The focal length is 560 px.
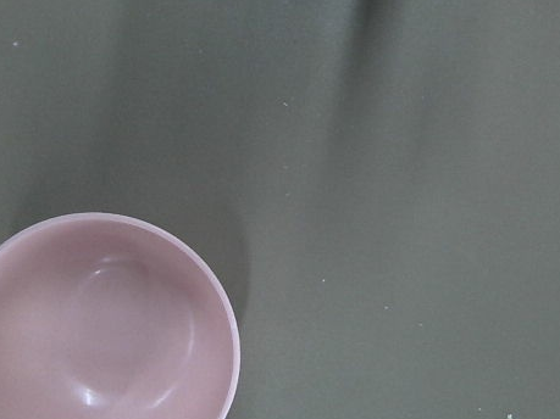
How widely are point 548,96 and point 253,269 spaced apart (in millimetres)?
194

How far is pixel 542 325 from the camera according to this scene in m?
0.324

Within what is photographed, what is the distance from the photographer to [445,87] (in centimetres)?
32.0

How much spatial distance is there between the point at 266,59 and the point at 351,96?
52mm

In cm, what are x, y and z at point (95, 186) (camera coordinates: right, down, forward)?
(-10.3, -1.3, 31.8)

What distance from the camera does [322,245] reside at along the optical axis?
0.321 metres

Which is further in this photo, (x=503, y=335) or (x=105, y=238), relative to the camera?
(x=503, y=335)

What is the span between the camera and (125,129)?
1.042 ft

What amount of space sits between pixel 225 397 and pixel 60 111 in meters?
0.180

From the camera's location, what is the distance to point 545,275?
323 millimetres

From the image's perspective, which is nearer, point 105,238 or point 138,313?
point 105,238

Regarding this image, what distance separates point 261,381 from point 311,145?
0.455ft

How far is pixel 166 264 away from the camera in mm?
299

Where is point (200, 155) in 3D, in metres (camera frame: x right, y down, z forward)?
(-0.044, -0.030, 0.319)

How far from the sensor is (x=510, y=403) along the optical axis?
0.324 meters

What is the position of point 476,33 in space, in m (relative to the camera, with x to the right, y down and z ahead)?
(0.110, -0.099, 0.319)

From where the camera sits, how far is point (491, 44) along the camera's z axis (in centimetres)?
32.0

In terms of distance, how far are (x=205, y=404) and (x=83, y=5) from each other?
225 mm

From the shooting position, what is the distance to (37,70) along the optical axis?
0.316 meters

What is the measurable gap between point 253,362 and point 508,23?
0.240m
